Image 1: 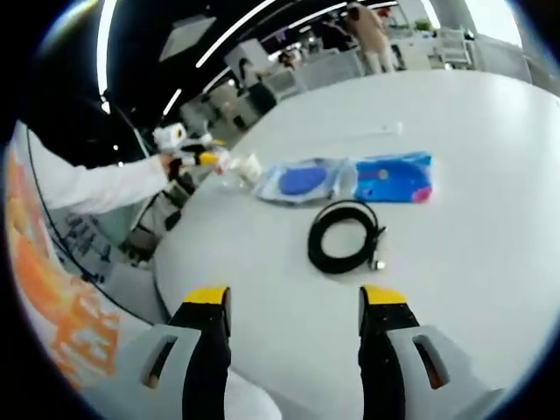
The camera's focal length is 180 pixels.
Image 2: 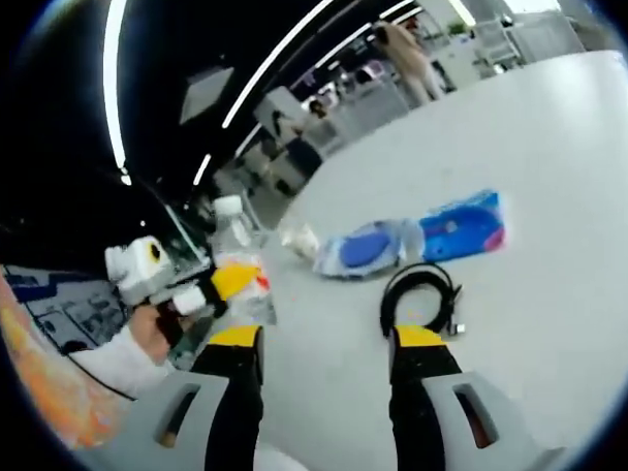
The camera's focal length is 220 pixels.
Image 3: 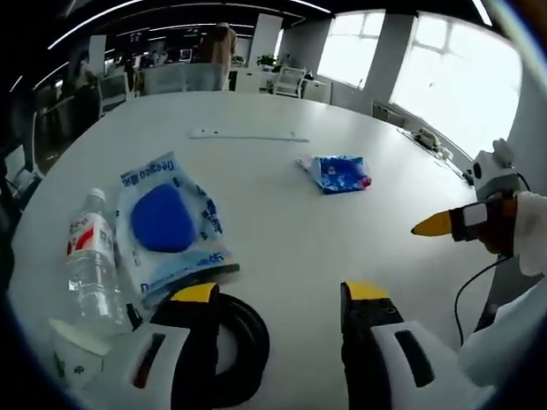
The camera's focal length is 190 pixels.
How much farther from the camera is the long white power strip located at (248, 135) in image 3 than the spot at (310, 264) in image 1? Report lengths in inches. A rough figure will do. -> 6
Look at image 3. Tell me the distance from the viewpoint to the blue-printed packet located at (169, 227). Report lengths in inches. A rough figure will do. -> 7
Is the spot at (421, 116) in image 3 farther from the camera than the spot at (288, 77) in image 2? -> No
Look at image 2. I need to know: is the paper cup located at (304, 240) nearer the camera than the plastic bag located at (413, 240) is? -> No
